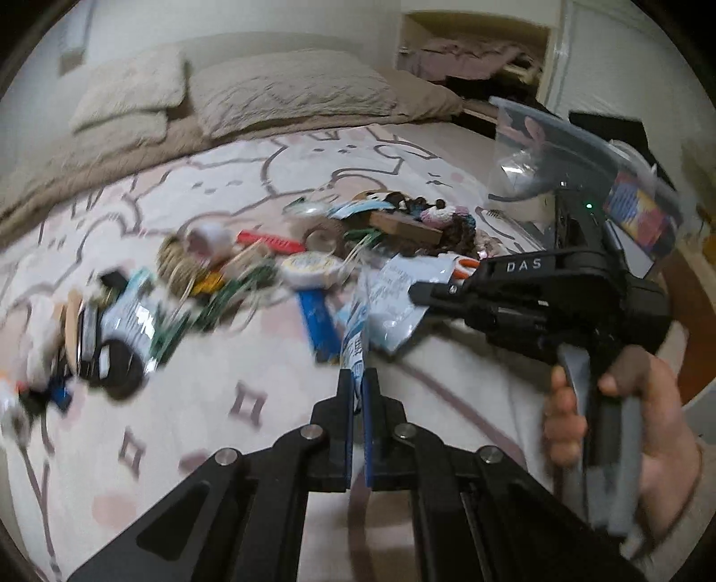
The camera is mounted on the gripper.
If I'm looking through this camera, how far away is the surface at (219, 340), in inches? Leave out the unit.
7.7
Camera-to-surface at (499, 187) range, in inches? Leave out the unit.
15.1
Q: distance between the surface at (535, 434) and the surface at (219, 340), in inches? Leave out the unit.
9.9
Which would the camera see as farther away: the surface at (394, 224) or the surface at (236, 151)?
surface at (236, 151)
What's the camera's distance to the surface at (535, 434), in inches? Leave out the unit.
6.1
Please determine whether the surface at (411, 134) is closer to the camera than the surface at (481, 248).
No.
